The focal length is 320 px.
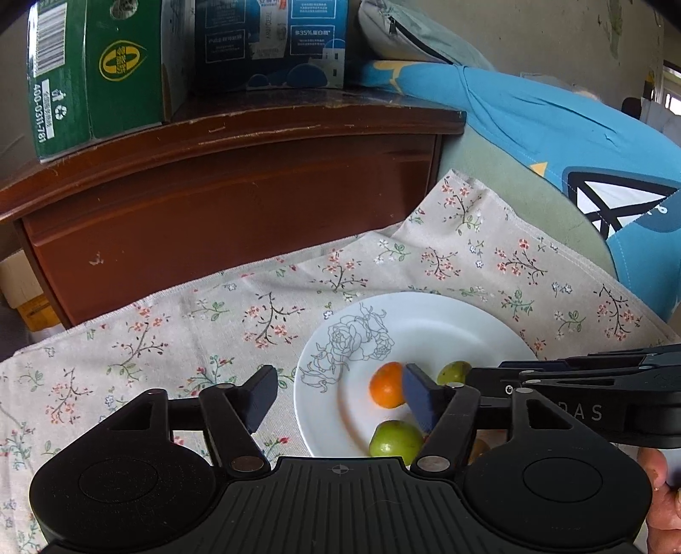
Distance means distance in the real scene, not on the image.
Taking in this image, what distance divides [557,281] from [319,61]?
423 mm

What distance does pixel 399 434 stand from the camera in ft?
0.558

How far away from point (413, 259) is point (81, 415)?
35.6 cm

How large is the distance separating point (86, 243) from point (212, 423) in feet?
0.766

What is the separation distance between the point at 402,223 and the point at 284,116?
205 millimetres

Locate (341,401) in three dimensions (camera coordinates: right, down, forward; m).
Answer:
(0.001, 0.074, 0.212)

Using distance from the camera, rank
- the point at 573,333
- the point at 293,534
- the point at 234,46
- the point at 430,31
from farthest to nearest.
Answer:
the point at 234,46
the point at 430,31
the point at 573,333
the point at 293,534

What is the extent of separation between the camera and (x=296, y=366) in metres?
0.239

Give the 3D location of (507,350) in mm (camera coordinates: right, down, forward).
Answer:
(145, 49, 249)

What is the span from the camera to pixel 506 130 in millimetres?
263

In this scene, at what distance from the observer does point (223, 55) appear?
350 millimetres

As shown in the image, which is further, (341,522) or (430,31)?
(430,31)

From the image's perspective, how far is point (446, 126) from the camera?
30.1 cm

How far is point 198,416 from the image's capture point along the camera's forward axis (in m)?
0.084

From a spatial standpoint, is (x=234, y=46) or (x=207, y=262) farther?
(x=234, y=46)

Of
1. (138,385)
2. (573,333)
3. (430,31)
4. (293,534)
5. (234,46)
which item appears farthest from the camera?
(234,46)

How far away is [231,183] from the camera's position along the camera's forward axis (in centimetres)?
24.6

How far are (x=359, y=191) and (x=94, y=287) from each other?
0.927 feet

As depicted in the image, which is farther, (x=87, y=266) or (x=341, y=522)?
(x=87, y=266)

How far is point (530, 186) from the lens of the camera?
0.263 m

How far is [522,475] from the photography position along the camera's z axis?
0.167 feet

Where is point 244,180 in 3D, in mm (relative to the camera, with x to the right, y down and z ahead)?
(-83, -97, 251)

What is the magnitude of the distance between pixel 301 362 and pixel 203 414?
14.2 cm
